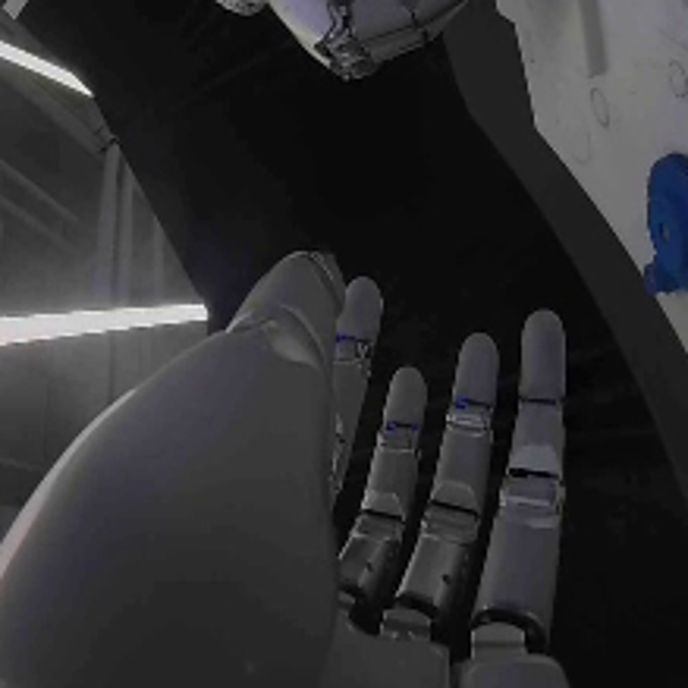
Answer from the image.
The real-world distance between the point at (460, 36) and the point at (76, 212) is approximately 248 centimeters.
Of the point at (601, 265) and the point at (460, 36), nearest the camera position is the point at (601, 265).
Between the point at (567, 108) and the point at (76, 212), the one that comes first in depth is the point at (567, 108).
